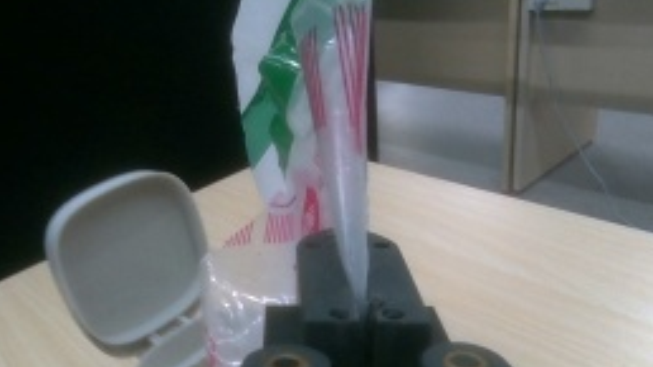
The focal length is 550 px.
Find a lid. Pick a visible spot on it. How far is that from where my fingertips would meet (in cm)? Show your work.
Where the fingertips would meet: pixel (333, 278), depth ≈ 11.2 cm
Lid: pixel (125, 234), depth ≈ 25.5 cm
Forward = object depth - fingertip depth = 25.5 - 11.2 = 14.3 cm
Right of the fingertips ≈ -8.5 cm
Down from the fingertips ≈ -1.0 cm
Total distance = √(forward² + right² + down²) = √(14.3² + (-8.5)² + (-1.0)²) = 16.7 cm
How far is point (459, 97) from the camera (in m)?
2.216
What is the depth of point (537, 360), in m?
0.355
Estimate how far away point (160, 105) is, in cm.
101.3
